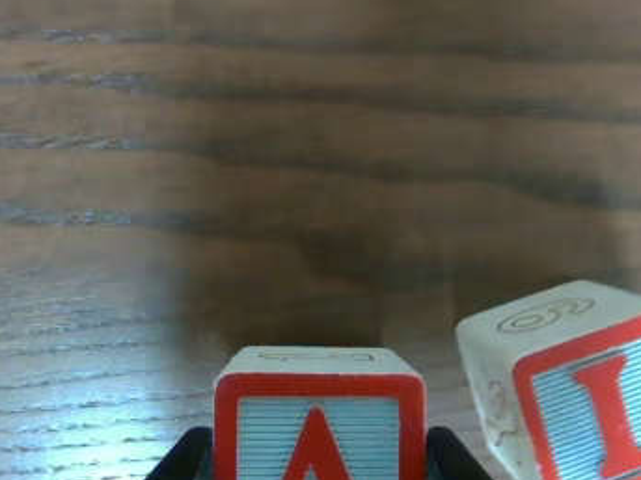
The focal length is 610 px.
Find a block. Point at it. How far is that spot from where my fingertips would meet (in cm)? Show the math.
Where the fingertips would meet: pixel (308, 460), depth ≈ 9.5 cm
Block: pixel (319, 406), depth ≈ 8.4 cm
Forward = object depth - fingertip depth = 8.4 - 9.5 = -1.1 cm
Right of the fingertips ≈ 0.2 cm
Down from the fingertips ≈ -1.2 cm
Straight-line distance = √(forward² + right² + down²) = √((-1.1)² + 0.2² + (-1.2)²) = 1.6 cm
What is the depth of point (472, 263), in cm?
12.5
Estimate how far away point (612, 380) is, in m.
0.10
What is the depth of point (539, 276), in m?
0.13
